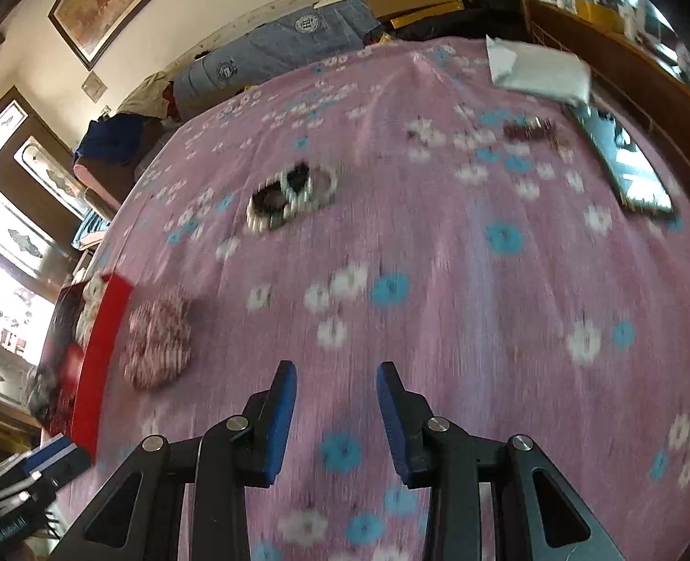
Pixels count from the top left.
Could you check if the surface at (241, 330) is closer to the camera than 4 inches? Return JSON. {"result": false}
Is the distance from the camera to the surface at (516, 173) smaller than the distance from the camera to the surface at (542, 384)? Return JSON. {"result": false}
Depth estimate for the surface at (142, 139), please. I need it in inches. Return JSON. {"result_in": 54.2}
How far apart are the surface at (142, 139) and the surface at (542, 384) in real space, point to point (inches)? Return JSON. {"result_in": 84.7}
How far from the camera would you say the surface at (320, 302) is (inches)? Return JSON. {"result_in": 7.3}
